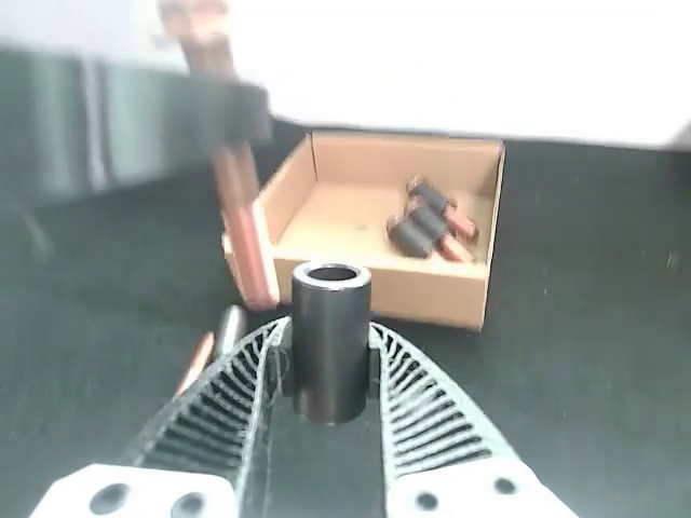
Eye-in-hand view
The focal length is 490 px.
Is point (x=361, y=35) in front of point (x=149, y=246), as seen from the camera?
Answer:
nope
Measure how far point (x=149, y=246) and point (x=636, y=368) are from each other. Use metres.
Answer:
About 0.328 meters.
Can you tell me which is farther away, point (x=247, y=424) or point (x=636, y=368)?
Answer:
Looks like point (x=636, y=368).
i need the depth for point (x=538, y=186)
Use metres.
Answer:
0.397 meters.
